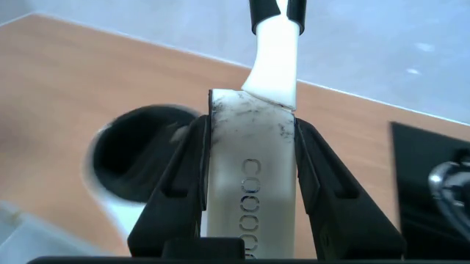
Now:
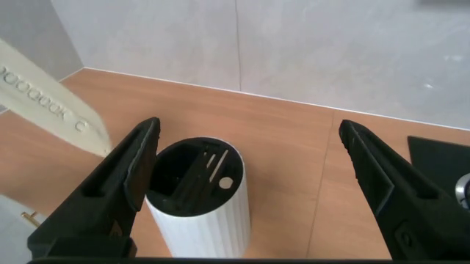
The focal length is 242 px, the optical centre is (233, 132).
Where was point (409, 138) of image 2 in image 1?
[392, 123]
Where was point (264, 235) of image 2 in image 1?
hidden
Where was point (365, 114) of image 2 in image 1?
[348, 95]
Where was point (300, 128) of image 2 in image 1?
hidden
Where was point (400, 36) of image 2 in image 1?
[400, 11]
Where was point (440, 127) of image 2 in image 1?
[420, 115]
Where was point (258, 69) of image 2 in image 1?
[241, 34]
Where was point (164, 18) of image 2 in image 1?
out of view
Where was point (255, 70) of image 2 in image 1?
[238, 36]
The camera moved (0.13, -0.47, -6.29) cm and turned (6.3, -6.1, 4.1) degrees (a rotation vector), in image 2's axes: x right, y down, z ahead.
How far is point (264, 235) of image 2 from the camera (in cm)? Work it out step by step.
Same point in image 1: hidden, so can't triangulate
Depth by eye ~ 48.5 cm
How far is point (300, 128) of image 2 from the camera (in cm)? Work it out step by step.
Same point in image 1: hidden, so can't triangulate
Depth by eye ~ 71.8 cm
